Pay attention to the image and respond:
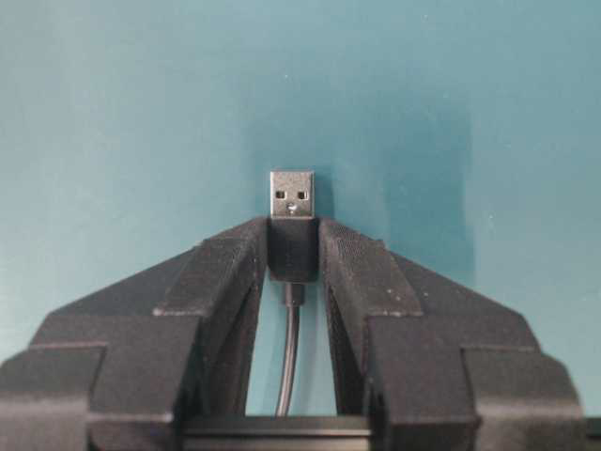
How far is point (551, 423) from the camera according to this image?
65mm

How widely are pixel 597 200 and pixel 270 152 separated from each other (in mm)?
82

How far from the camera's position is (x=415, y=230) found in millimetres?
156

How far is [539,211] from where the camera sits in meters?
0.153

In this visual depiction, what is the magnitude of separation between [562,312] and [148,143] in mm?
115

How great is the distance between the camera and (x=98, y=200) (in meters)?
0.157

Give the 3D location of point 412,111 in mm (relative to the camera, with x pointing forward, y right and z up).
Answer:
(149, 28, 30)

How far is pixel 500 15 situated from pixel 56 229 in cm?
12.2

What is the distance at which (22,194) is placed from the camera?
0.509ft

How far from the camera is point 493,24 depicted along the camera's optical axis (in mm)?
144

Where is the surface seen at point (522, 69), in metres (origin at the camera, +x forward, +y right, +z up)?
(0.146, 0.054, 0.039)

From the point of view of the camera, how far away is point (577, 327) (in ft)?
0.523

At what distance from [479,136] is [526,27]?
1.07 inches

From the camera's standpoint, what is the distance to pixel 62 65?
0.148 m

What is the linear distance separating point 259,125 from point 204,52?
22 mm

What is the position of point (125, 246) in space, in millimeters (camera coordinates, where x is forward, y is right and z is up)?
(160, -45, -3)

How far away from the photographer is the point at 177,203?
15.7 centimetres

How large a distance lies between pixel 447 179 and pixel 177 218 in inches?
2.73
